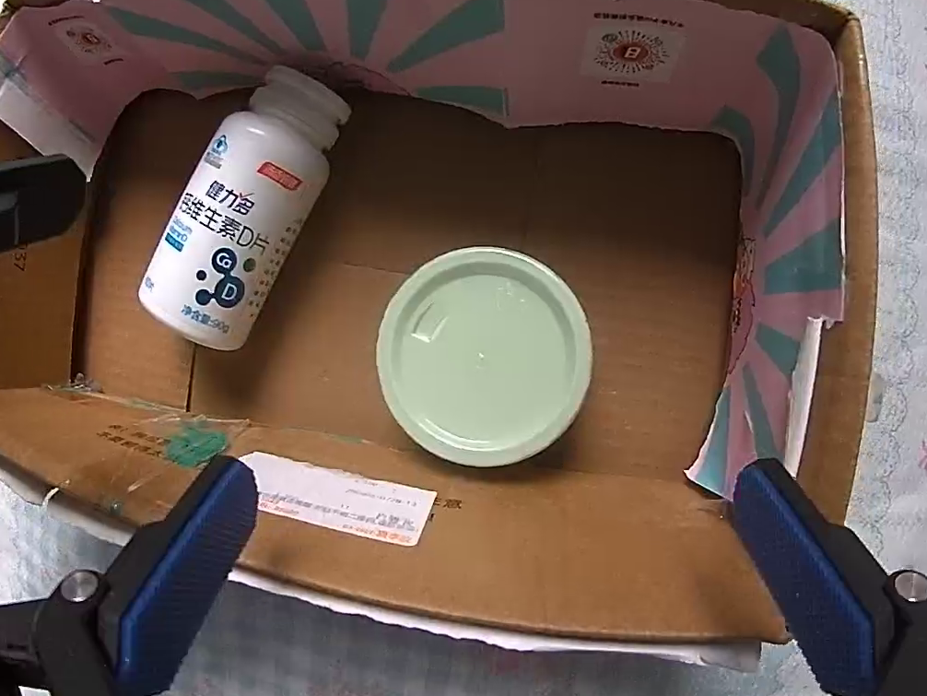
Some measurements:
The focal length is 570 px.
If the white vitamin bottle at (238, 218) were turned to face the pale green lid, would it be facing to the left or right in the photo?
Right.
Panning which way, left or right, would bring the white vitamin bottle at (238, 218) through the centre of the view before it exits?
Left.
